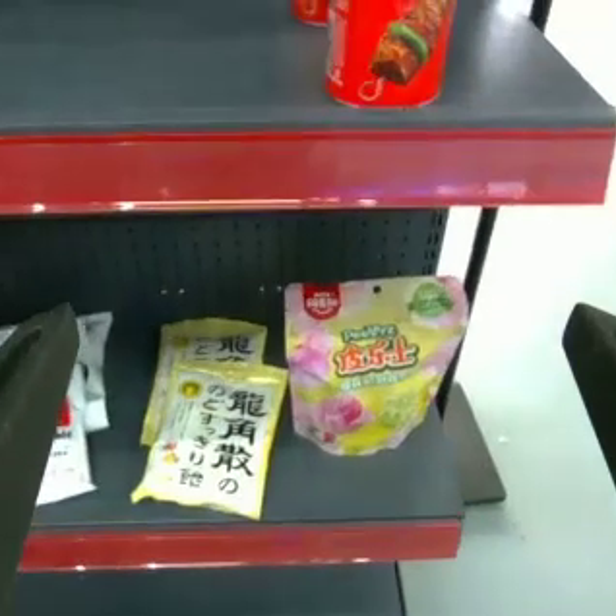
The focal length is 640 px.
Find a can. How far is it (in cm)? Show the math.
Pixel: (390, 31)
Edge pixels: (330, 53), (446, 53)
Size in the image = 446 - 330 = 116 px
Actual size ≈ 5.9 cm
Depth = focal length · actual size / size in the image = 640 · 5.9 / 116 = 32.6 cm
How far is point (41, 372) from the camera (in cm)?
10.9
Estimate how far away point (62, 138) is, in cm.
32.5
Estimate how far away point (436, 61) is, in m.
0.33
